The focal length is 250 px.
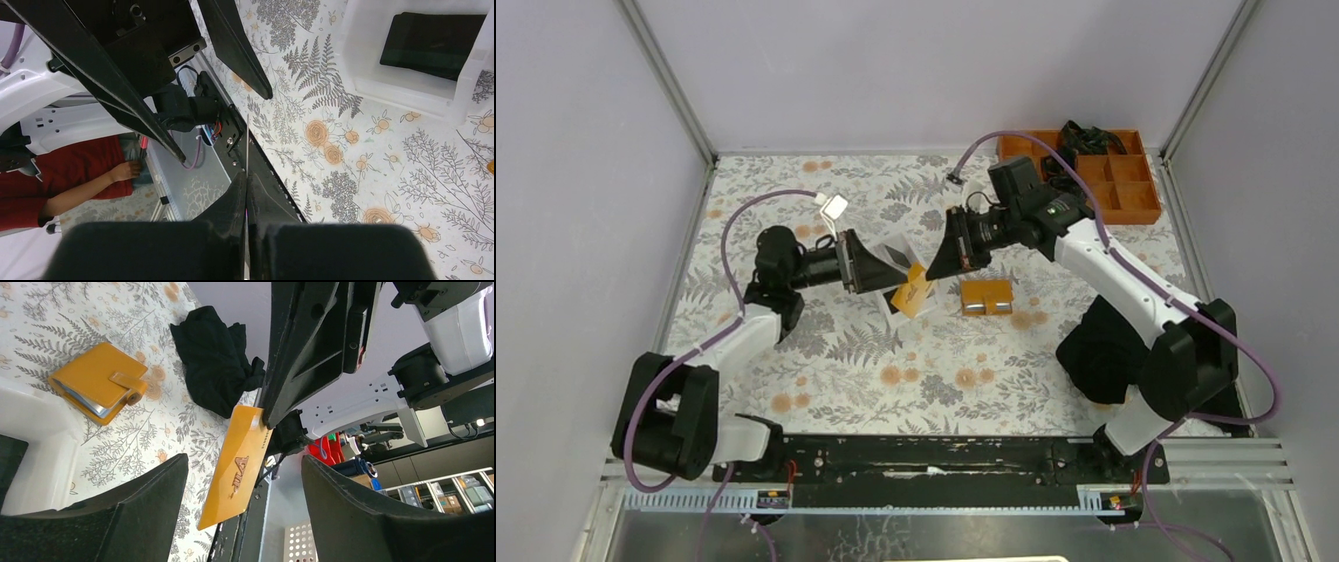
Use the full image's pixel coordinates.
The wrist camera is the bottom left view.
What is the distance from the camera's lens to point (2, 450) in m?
0.225

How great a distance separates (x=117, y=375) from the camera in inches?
12.81

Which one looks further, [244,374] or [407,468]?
[407,468]

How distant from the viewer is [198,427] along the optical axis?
1.578 ft

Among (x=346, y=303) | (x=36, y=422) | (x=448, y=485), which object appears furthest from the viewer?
(x=448, y=485)

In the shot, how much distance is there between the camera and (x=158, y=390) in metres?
0.428

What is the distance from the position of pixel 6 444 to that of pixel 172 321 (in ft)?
1.301

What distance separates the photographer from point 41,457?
0.794 feet

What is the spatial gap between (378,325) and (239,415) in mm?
662

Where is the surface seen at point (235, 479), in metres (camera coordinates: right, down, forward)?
(-0.008, 0.037, 0.171)

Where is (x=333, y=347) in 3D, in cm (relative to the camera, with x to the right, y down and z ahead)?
(6.2, -5.6, 18.1)

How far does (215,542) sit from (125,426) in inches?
9.07

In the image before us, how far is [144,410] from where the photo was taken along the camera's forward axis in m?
0.386

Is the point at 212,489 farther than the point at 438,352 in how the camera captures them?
No

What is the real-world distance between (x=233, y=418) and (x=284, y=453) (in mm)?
428

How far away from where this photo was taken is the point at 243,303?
2.314 feet

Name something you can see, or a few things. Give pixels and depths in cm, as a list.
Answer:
- orange card [237,467]: 16.8 cm

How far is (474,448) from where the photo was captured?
12.420 ft
